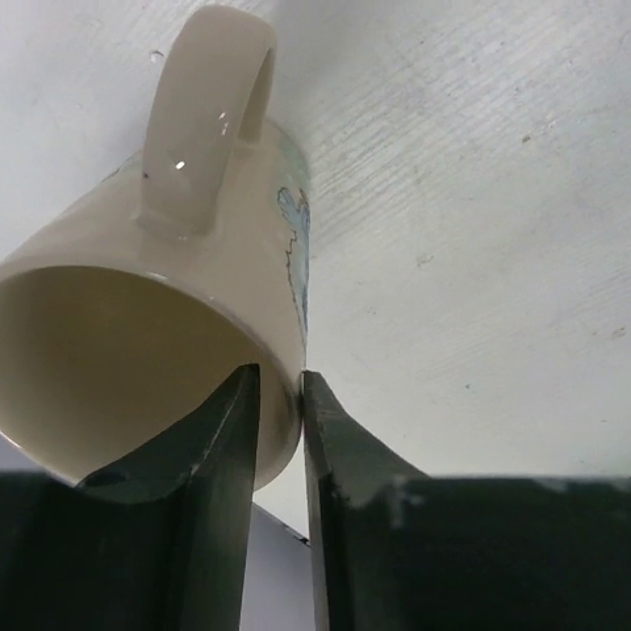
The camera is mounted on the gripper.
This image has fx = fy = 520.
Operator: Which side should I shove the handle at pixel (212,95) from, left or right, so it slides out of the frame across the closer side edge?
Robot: Right
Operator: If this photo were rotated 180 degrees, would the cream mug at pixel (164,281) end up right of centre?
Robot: Yes
